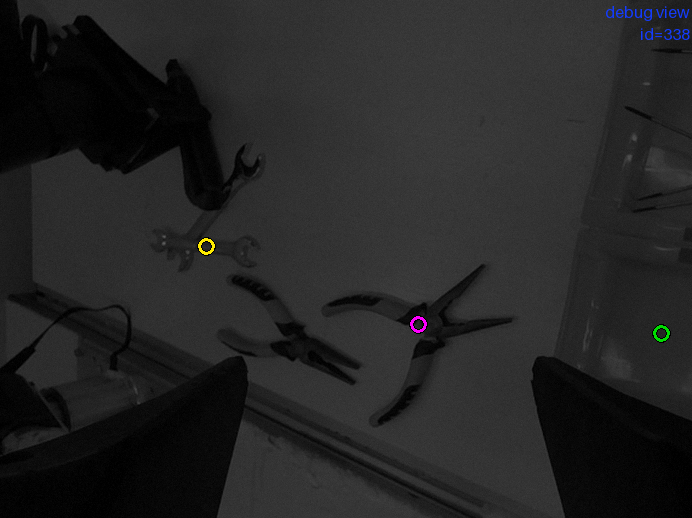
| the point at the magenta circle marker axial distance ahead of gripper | 15 cm |
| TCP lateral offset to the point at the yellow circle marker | 19 cm to the left |
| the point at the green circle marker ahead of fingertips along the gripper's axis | 9 cm |
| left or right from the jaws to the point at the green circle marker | right |
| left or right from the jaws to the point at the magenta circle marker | right |
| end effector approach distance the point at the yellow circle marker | 28 cm |
